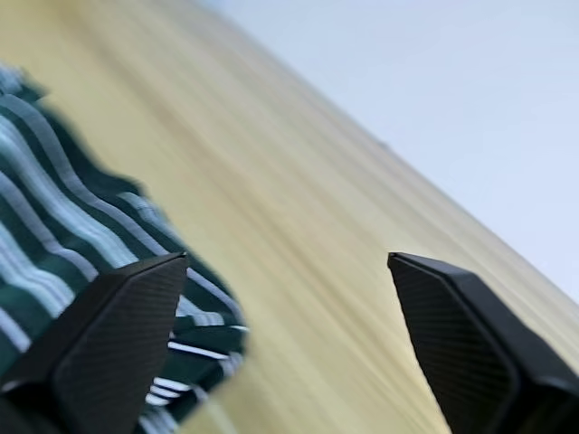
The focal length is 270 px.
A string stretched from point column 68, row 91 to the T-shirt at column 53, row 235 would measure 0.168 m.
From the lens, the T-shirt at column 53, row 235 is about 0.151 m away.
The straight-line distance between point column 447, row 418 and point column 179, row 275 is 0.087 m.
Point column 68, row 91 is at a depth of 0.241 m.
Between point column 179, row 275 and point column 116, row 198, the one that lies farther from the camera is point column 116, row 198.
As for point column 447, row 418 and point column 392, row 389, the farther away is point column 392, row 389.
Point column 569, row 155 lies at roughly 0.447 m from the camera.
